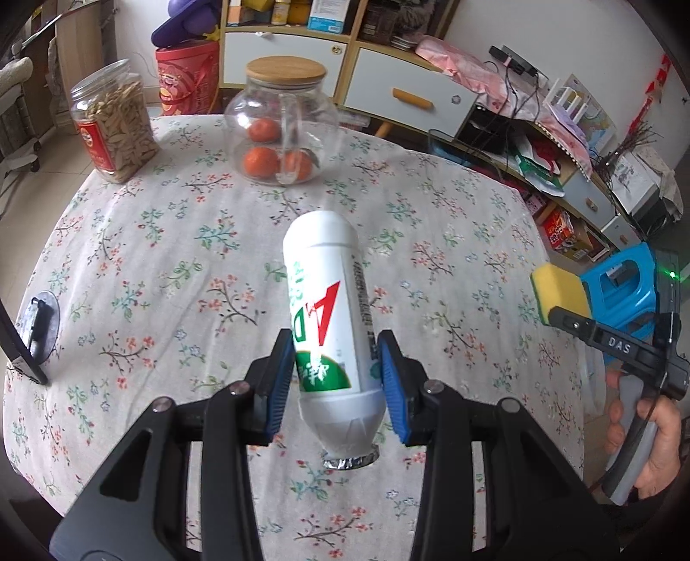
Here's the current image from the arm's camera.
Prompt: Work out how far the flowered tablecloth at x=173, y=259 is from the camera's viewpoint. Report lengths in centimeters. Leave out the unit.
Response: 21.5

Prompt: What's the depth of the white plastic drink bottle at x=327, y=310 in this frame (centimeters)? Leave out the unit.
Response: 10.4

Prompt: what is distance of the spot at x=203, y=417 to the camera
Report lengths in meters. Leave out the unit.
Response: 0.066

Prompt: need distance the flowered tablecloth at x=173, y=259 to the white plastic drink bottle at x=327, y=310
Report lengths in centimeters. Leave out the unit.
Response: 18.7

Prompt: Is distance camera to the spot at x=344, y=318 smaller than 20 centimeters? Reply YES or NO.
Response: YES

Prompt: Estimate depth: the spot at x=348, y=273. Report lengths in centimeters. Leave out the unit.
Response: 11.2

